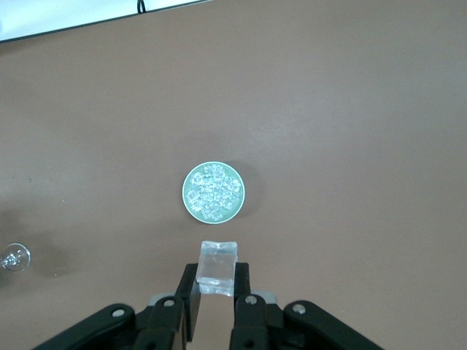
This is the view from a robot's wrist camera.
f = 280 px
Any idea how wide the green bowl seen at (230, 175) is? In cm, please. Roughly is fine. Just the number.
13
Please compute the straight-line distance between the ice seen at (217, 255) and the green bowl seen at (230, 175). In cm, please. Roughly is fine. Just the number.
47
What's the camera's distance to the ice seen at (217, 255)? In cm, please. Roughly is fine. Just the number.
16
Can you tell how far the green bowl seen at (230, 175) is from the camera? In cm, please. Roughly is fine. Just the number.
62
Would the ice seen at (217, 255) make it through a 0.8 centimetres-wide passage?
nope
